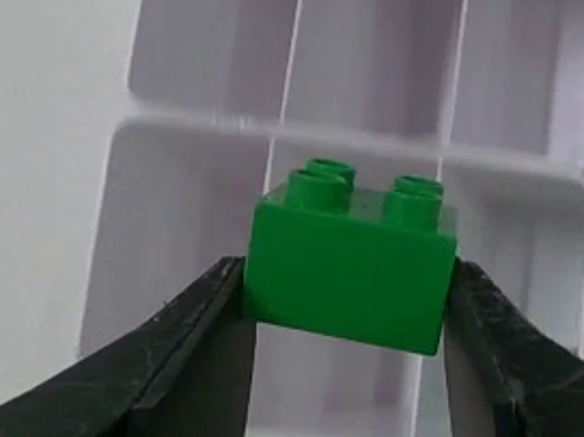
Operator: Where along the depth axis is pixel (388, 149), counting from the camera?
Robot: approximately 27.3 cm
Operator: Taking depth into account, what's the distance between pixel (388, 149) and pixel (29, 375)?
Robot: approximately 26.1 cm
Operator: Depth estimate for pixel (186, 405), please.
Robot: approximately 9.7 cm
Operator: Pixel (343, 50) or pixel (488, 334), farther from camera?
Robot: pixel (343, 50)
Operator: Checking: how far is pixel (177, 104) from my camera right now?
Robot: approximately 29.8 cm
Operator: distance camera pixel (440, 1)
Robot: approximately 37.2 cm
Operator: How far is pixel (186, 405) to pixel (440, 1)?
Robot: approximately 30.9 cm
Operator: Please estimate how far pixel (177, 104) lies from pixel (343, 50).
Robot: approximately 6.3 cm
